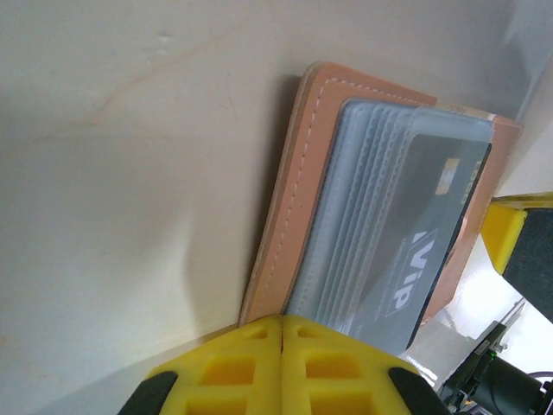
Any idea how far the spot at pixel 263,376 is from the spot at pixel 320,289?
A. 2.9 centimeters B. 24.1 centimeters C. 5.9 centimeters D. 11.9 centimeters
A.
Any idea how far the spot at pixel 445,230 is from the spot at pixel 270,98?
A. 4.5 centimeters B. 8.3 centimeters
B.
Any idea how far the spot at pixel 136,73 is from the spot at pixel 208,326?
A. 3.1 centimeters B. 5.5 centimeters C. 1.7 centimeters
B.
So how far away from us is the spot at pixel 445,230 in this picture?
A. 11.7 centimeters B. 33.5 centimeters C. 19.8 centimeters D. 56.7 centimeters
A.
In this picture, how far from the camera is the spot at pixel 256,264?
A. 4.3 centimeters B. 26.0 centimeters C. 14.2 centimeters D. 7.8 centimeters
D.
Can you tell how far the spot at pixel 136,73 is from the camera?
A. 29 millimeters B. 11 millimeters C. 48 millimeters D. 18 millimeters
C.
